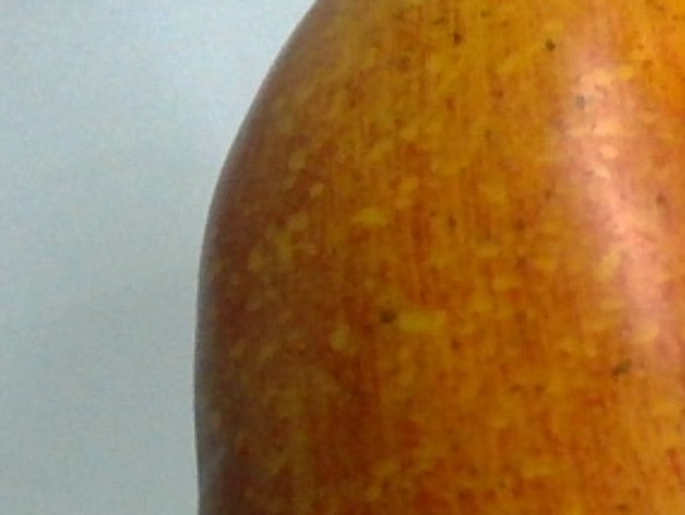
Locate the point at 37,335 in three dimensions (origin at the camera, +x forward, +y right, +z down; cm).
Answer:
(19.6, -5.7, 1.6)

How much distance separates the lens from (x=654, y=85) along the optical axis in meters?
0.062

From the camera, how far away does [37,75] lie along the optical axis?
0.237 m

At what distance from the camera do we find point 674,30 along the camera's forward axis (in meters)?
0.065

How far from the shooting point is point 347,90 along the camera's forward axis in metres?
0.070

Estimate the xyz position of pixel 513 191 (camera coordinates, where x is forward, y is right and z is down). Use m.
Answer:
(0.060, 0.011, -0.004)

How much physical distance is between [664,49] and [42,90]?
0.631 feet

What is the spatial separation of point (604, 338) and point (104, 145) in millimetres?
183

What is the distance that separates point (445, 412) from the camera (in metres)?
0.056

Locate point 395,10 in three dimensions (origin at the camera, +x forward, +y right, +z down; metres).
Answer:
(0.071, 0.004, -0.017)

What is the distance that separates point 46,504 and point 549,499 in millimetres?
143

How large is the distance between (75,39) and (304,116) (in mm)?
185

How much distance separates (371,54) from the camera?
0.070 meters

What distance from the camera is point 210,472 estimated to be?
0.069m

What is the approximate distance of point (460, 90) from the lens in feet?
0.212

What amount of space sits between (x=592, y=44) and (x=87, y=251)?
15.9 cm

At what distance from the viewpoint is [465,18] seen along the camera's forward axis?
67mm
